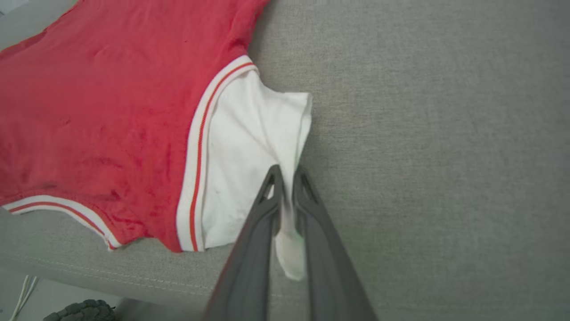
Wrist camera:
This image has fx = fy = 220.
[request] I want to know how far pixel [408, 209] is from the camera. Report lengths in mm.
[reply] 144 mm
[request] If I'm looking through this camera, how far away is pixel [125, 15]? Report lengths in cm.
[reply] 26 cm
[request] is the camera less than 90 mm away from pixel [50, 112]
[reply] Nope
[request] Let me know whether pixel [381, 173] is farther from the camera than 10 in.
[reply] Nope
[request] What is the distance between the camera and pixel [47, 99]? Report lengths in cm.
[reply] 22 cm
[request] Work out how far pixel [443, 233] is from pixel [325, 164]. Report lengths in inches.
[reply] 3 in
